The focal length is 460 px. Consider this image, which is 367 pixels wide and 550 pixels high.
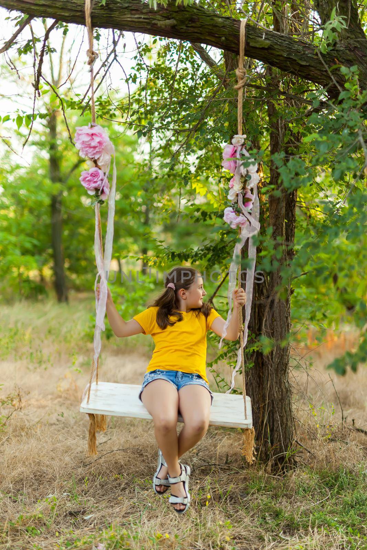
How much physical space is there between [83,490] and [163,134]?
2.52m

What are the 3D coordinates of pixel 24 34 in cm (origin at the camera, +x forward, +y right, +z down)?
(296, -102, -154)

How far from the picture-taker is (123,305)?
5.85 metres

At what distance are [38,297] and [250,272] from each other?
8178mm

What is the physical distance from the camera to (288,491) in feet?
8.87

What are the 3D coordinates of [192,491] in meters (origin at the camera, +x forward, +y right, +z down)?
(2.70, 0.05, 1.26)

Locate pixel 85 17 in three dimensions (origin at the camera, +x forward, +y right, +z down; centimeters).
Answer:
(226, -48, -126)

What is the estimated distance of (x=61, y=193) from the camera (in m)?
9.28

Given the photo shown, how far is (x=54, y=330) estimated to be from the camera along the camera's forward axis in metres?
6.27

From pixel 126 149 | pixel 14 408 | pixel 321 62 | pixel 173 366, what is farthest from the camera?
pixel 126 149

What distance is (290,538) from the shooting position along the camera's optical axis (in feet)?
7.43

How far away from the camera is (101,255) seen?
248cm

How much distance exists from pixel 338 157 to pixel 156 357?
1.58 m

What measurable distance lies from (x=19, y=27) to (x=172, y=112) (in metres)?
0.99

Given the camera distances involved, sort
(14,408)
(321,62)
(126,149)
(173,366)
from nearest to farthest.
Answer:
(321,62), (173,366), (14,408), (126,149)

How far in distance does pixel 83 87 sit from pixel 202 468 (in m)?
5.56

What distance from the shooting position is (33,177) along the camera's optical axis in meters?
9.14

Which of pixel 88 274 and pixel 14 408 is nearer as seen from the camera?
pixel 14 408

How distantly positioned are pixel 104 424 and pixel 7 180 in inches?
276

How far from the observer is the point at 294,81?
275 centimetres

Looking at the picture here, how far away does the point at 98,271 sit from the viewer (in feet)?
8.20

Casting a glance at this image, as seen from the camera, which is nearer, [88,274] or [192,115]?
[192,115]

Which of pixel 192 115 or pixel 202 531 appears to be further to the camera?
pixel 192 115
